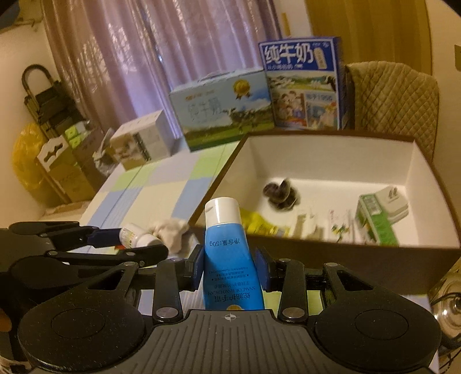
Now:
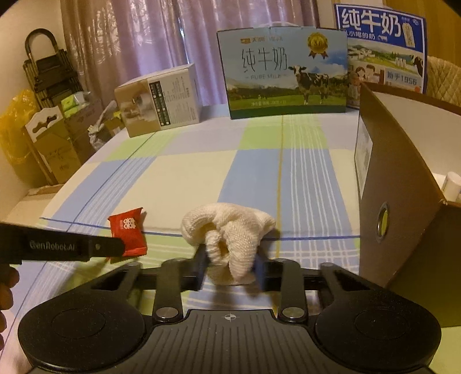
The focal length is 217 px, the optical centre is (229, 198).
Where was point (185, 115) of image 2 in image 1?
[160, 152]
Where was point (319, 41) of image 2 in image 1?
[243, 86]
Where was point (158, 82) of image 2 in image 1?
[137, 134]
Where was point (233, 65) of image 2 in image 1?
[184, 117]
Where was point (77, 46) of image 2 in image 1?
[70, 76]
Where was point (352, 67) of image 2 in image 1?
[279, 95]
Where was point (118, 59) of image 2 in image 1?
[109, 87]
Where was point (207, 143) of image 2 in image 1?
[172, 175]
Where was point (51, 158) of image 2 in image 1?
[64, 182]
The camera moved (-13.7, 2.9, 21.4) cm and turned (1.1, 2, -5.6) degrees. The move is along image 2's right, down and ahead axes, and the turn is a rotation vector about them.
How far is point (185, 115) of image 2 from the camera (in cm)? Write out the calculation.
Same point in image 1: (160, 152)
Lens distortion: too large to triangulate
Depth ≈ 45.7 cm
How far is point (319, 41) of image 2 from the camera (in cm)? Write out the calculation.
Same point in image 1: (243, 86)
Lens distortion: too large to triangulate
Depth ≈ 32.6 cm
